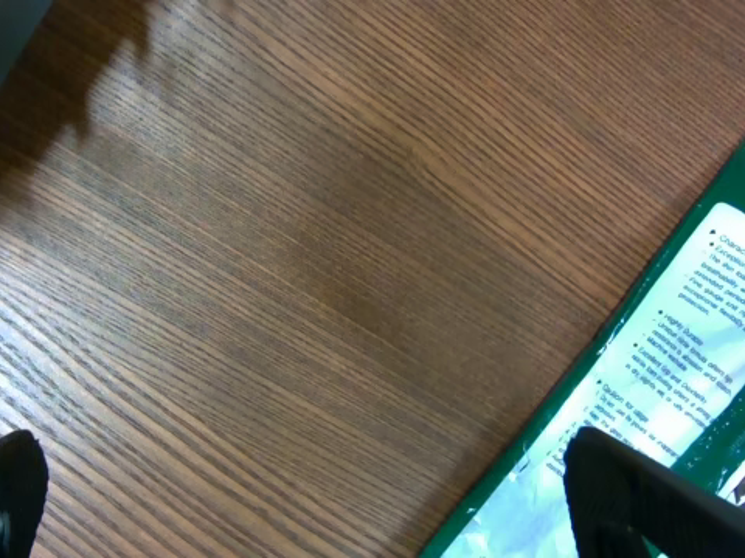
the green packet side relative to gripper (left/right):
right
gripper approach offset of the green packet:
3.1 inches
